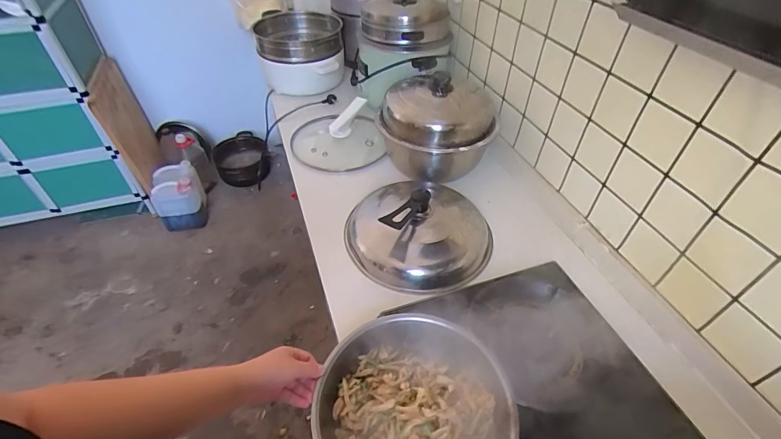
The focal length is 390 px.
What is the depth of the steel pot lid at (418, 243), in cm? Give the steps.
Edges: (344, 237), (493, 237)
True size ≈ 32.7 cm
Size in pixels = 493 − 344 = 149 px
Depth = focal length × true size ÷ size in pixels = 390 × 32.7 ÷ 149 = 85.6 cm
